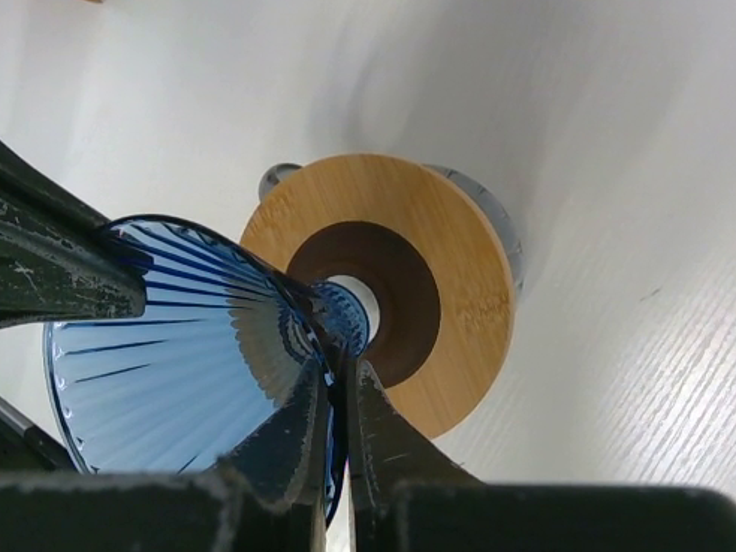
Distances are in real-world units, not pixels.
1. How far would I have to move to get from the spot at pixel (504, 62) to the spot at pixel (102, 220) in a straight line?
22.7 centimetres.
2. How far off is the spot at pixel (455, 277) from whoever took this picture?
22.0 centimetres.
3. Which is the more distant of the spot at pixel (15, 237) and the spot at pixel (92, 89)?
The spot at pixel (92, 89).
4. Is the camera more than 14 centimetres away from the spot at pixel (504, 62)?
Yep.
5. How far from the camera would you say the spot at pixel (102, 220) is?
14.7 centimetres.
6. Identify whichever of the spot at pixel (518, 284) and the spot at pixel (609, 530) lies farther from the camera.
The spot at pixel (518, 284).
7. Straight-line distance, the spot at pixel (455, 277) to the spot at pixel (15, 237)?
14.5 centimetres.
